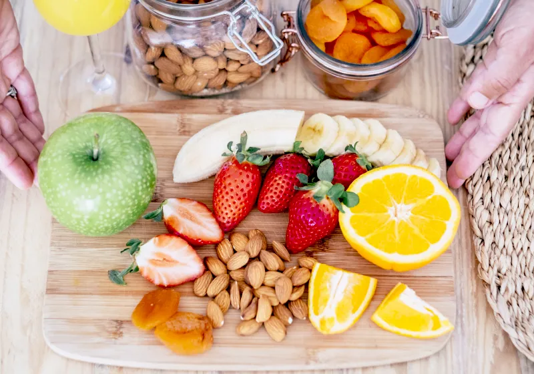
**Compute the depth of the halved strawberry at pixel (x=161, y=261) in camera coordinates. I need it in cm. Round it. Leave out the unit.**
59

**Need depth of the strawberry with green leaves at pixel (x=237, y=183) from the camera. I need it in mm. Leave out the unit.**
597

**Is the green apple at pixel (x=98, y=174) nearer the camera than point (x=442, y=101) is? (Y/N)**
Y

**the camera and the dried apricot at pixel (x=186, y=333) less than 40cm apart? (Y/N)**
N

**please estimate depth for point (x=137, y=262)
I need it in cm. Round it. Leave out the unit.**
59

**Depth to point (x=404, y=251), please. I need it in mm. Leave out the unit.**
578

